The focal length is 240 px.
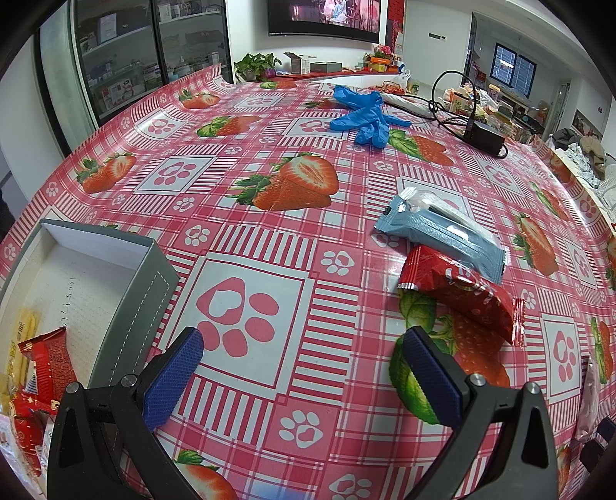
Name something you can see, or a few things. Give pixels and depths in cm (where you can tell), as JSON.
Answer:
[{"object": "grey box", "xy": [150, 284], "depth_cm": 9.9}, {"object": "red snack packet", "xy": [466, 296], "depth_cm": 10.6}, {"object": "blue snack packet", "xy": [442, 239], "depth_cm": 12.9}, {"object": "potted plant", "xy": [255, 64], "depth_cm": 130.0}, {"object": "black power adapter", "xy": [485, 137], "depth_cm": 24.2}, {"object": "wall screen", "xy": [327, 17]}]

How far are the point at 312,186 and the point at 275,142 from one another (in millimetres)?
91

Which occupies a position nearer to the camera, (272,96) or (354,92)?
(354,92)

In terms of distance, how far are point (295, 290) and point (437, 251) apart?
8.8 cm

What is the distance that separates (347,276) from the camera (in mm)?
130

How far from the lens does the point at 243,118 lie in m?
0.280

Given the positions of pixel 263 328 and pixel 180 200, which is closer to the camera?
pixel 263 328

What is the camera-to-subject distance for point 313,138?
228 mm

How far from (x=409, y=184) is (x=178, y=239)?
189mm

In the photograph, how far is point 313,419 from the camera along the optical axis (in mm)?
87

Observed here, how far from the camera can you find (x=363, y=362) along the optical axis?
0.336 ft

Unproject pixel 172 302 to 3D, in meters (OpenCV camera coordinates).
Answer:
(-0.074, 0.023, 0.119)

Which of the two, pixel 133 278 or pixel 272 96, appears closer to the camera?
pixel 133 278

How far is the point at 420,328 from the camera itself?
9.6 centimetres

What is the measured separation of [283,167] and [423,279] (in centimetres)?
14.6

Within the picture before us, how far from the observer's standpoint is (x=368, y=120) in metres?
0.241

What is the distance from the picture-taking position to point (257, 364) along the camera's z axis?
10.2 cm

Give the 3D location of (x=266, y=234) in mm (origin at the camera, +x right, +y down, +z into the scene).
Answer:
(-22, -17, 148)
